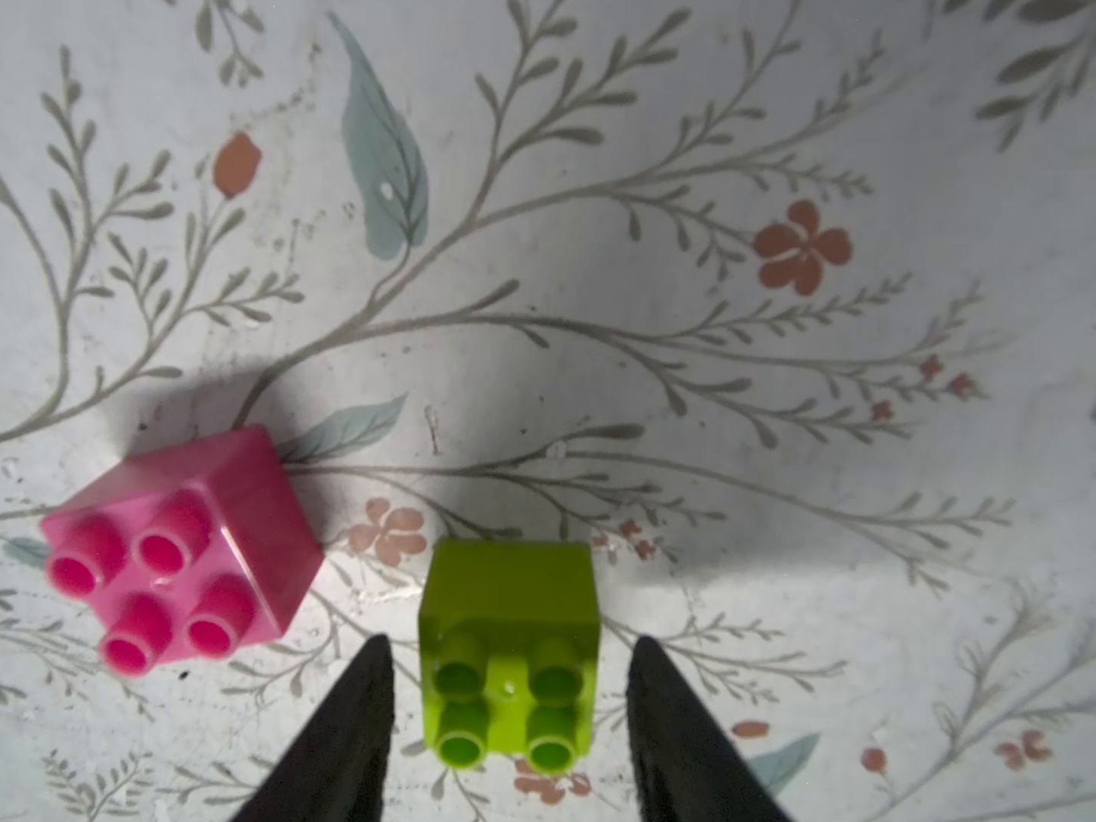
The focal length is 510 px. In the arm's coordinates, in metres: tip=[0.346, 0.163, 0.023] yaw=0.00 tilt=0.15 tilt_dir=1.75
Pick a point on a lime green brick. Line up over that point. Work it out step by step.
Lime green brick: at (509, 605)
Spot straight below the gripper: (521, 664)
Error right in the picture: about -0.002 m
Error up in the picture: about 0.014 m
Picture right, in the arm's axes = (cos(yaw), sin(yaw)) = (cos(0.00), sin(0.00)) = (1.000, 0.000)
Picture up, in the arm's axes = (-sin(yaw), cos(yaw)) = (0.000, 1.000)
Move = error right * picture right + error up * picture up = -0.002 * (1.000, 0.000) + 0.014 * (0.000, 1.000) = (-0.002, 0.014) m
Goal = tip + move = (0.346, 0.163) + (-0.002, 0.014) = (0.344, 0.177) m
Distance to move = sqrt((-0.002)^2 + 0.014^2) = 0.014 m
Lined up already (within 0.02 m)? 0.014 < 0.02, so yes
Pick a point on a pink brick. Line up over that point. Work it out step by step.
Pink brick: at (180, 550)
Spot straight below the gripper: (521, 664)
Error right in the picture: about -0.052 m
Error up in the picture: about 0.029 m
Picture right, in the arm's axes = (cos(yaw), sin(yaw)) = (cos(0.00), sin(0.00)) = (1.000, 0.000)
Picture up, in the arm's axes = (-sin(yaw), cos(yaw)) = (0.000, 1.000)
Move = error right * picture right + error up * picture up = -0.052 * (1.000, 0.000) + 0.029 * (0.000, 1.000) = (-0.052, 0.029) m
Goal = tip + move = (0.346, 0.163) + (-0.052, 0.029) = (0.294, 0.192) m
Distance to move = sqrt((-0.052)^2 + 0.029^2) = 0.060 m
Lined up already (within 0.02 m)? 0.060 >= 0.02, so no
